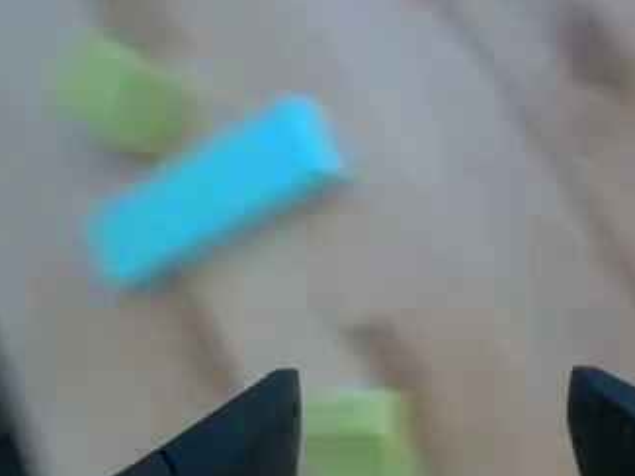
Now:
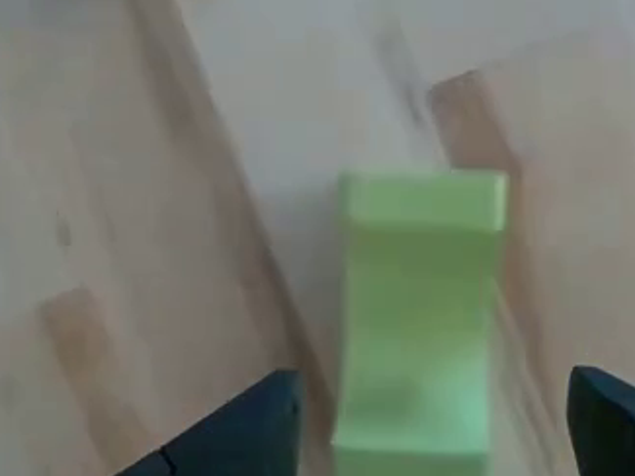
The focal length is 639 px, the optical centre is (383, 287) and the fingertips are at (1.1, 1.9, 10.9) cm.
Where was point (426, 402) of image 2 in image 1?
out of view
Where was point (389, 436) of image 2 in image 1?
out of view
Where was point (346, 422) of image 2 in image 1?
out of view
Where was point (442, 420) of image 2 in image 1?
out of view
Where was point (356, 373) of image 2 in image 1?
out of view
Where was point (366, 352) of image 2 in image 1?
out of view
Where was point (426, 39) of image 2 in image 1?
[359, 296]
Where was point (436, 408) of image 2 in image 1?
out of view
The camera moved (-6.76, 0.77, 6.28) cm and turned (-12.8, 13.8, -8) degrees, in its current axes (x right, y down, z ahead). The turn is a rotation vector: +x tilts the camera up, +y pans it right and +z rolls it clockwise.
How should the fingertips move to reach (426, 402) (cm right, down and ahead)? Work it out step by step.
In image 1: out of view, so can't triangulate
Estimated depth ≈ 12.4 cm
Right of the camera = (x - centre x) * depth / focal length = (426 - 383) * 12.4 / 639 = 0.8 cm
Down from the camera = (y - centre y) * depth / focal length = (402 - 287) * 12.4 / 639 = 2.2 cm
Offset = (right, down, depth) - fingertips = (0.8, 2.2, 12.4) - (1.1, 1.9, 10.9) = (-0.3, 0.3, 1.5) cm
Between the fingers? maybe
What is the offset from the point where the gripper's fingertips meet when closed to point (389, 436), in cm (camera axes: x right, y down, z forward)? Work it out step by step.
In image 1: out of view, so can't triangulate
Estimated depth ≈ 12.1 cm
Right of the camera = (x - centre x) * depth / focal length = (389 - 383) * 12.1 / 639 = 0.1 cm
Down from the camera = (y - centre y) * depth / focal length = (436 - 287) * 12.1 / 639 = 2.8 cm
Offset = (right, down, depth) - fingertips = (0.1, 2.8, 12.1) - (1.1, 1.9, 10.9) = (-1.0, 0.9, 1.2) cm
Between the fingers? maybe
